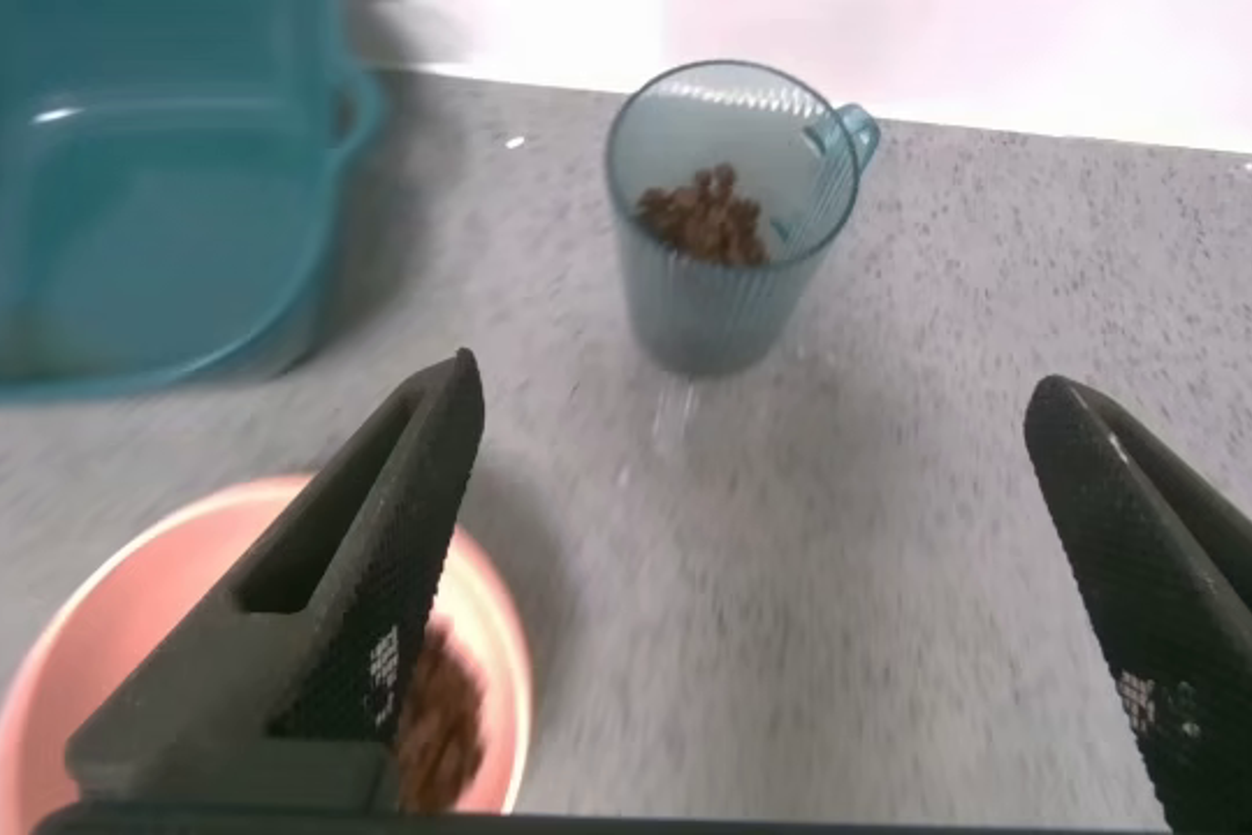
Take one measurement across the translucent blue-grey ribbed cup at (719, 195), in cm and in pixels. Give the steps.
Physical size ≈ 11.8 cm
Edges: (649, 352), (775, 71)
Size in pixels = √((775 - 649)² + (352 - 71)²) = 308 px
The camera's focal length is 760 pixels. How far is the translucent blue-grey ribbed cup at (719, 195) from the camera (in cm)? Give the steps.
Depth = focal length · physical size / size in pixels = 760 · 11.8 / 308 = 29.1 cm
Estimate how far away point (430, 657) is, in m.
0.271
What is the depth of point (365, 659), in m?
0.080
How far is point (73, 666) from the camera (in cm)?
22.3
